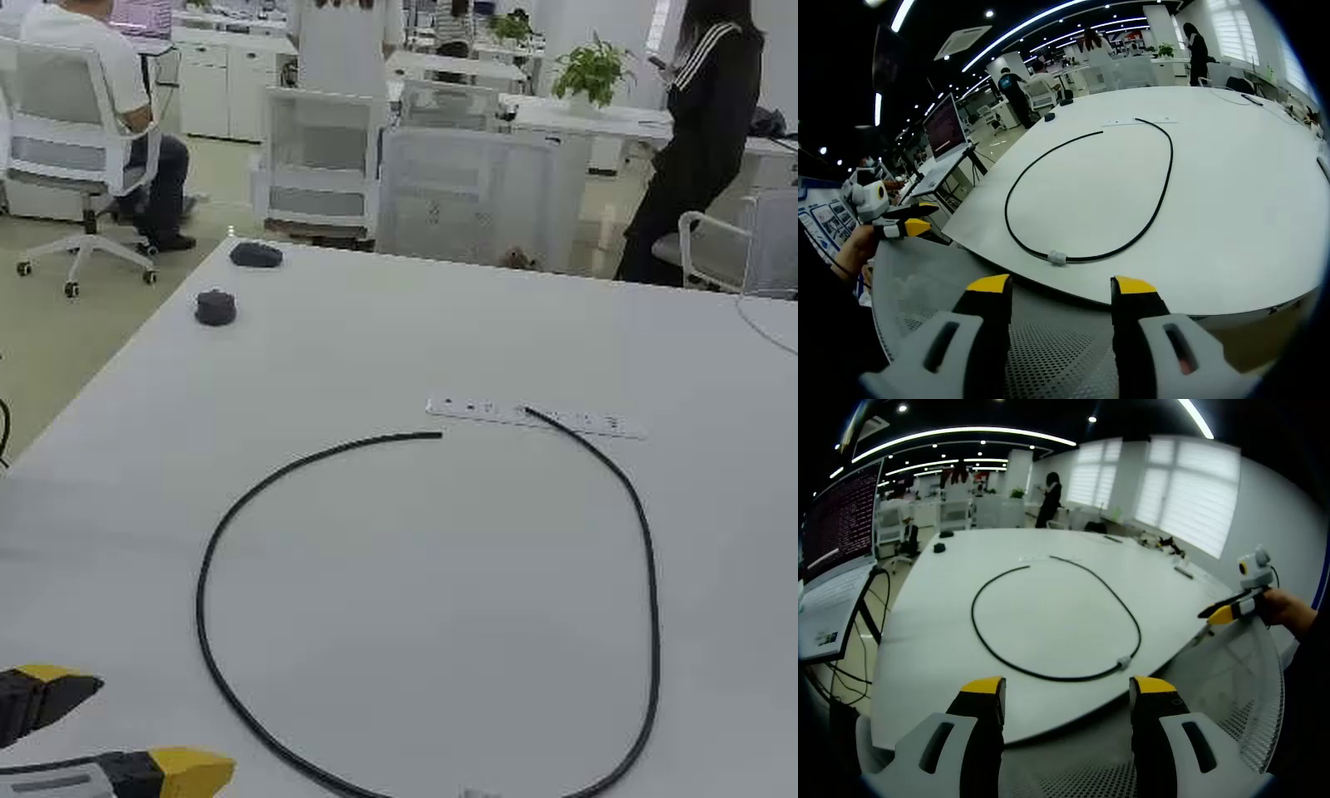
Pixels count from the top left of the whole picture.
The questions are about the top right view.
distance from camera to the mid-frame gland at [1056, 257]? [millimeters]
about 295 millimeters
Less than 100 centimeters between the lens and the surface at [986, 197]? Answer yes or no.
yes
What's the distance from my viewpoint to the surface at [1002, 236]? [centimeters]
about 39.8 centimeters
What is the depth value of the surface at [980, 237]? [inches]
about 16.7 inches
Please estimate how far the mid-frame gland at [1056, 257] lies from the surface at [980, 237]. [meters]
about 0.247 meters
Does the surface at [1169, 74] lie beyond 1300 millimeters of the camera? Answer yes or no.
yes
